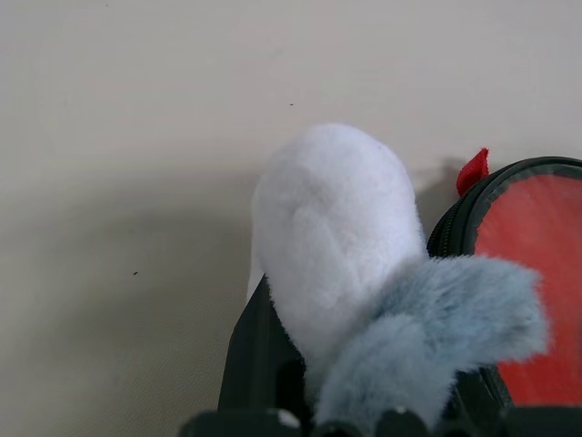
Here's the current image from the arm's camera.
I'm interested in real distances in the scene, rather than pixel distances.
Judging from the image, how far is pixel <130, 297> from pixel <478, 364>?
Roughly 11.4 cm.

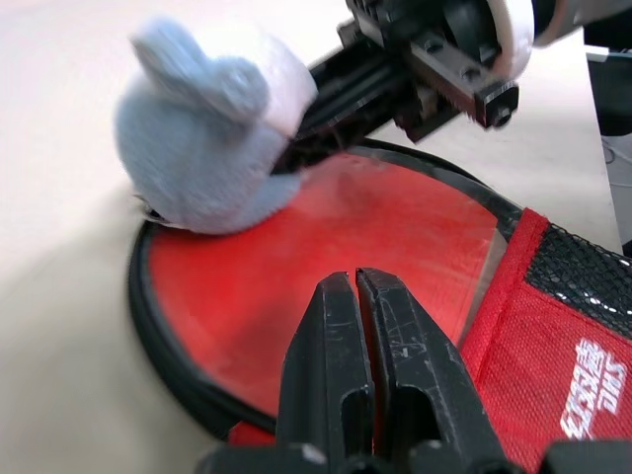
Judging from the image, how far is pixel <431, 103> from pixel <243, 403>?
Roughly 13.5 cm.

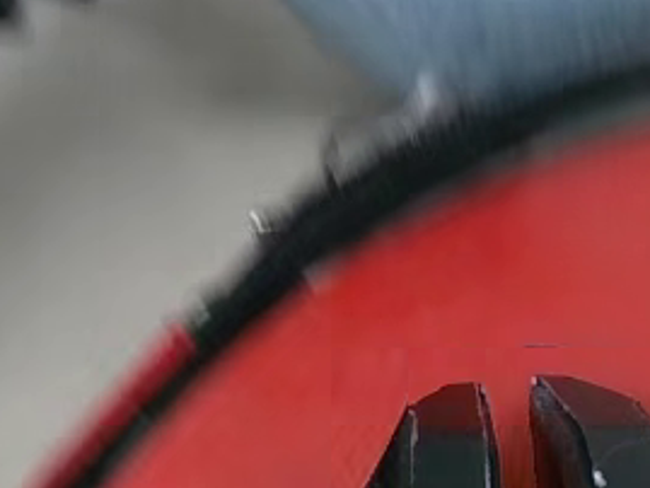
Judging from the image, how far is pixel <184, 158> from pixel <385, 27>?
Roughly 5.7 cm.

